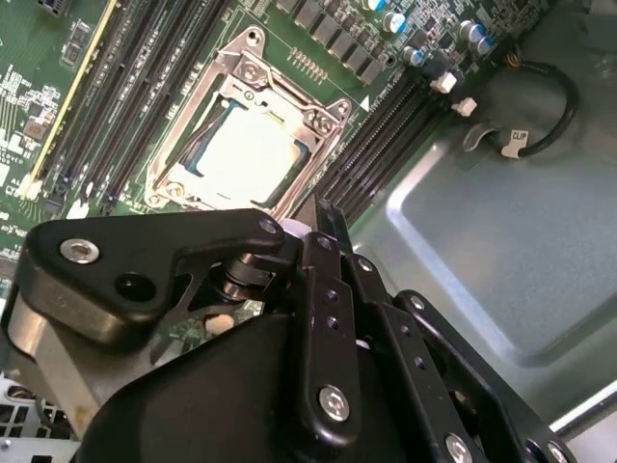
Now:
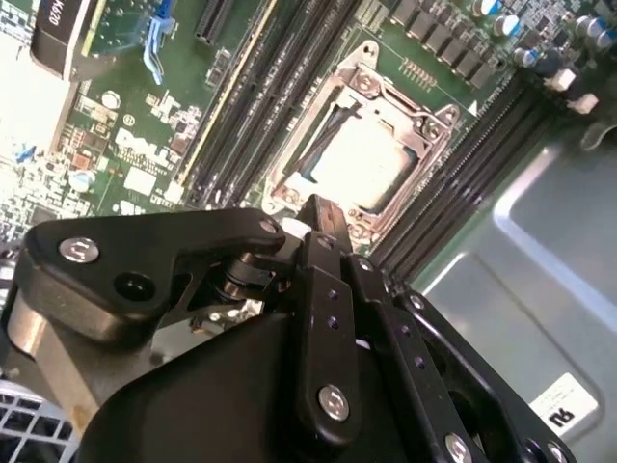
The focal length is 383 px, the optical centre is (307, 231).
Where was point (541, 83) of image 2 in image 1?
[427, 84]
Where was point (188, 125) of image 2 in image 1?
[44, 108]
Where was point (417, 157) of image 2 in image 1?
[309, 152]
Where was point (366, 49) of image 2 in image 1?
[251, 35]
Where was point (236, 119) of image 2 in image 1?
[104, 103]
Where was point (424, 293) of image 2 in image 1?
hidden
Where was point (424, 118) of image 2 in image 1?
[315, 111]
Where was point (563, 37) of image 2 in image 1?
[448, 39]
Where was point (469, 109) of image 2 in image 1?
[361, 104]
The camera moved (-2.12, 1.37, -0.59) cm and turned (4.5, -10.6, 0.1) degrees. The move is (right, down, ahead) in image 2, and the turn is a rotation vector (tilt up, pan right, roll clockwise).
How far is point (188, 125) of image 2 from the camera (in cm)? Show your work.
Same point in image 1: (44, 108)
Lens distortion: small
Corrected for the turn = (44, 108) rotated by (-4.5, 10.6, -0.1) degrees = (141, 151)
Parallax in x = 141 − 188 = -47 px
Pixels from centre = 141 − 307 = -166 px
Depth = (focal length × move right − pixels from centre × move ahead) / parallax = (383 × (-2.12) − (-166) × (-0.59)) / (-47) = (-811.96 − 97.94) / (-47) = -909.9 / (-47) = 19.4 cm
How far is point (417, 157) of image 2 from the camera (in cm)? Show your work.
Same point in image 1: (309, 152)
Lens distortion: small
Corrected for the turn = (309, 152) rotated by (-4.5, 10.6, -0.1) degrees = (380, 182)
Parallax in x = 380 − 417 = -37 px
Pixels from centre = 380 − 307 = 73 px
Depth = (focal length × move right − pixels from centre × move ahead) / parallax = (383 × (-2.12) − 73 × (-0.59)) / (-37) = (-811.96 − (-43.07)) / (-37) = -768.89 / (-37) = 20.8 cm
